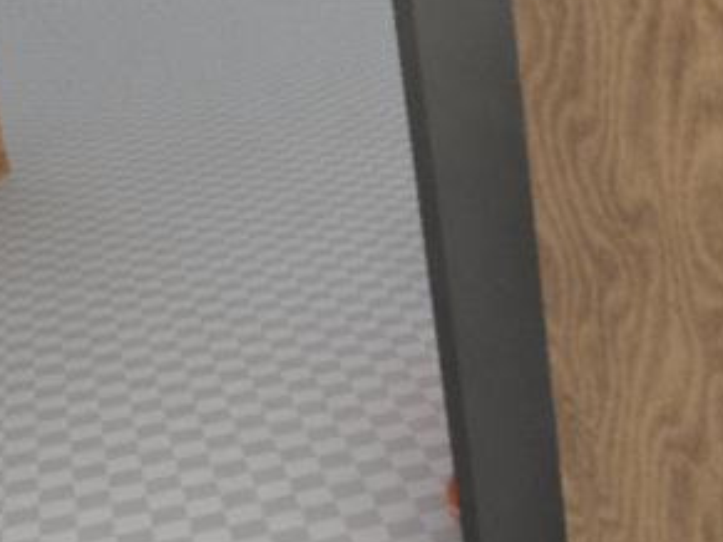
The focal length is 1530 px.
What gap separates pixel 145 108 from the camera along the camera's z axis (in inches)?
104.68

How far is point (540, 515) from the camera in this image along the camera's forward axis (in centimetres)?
90.2

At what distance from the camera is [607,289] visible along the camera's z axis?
0.645 metres

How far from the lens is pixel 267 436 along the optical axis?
4.544ft

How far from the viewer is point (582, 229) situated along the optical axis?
65.9 centimetres

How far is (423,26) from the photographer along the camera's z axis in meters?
0.796

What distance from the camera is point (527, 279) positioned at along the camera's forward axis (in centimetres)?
85.2
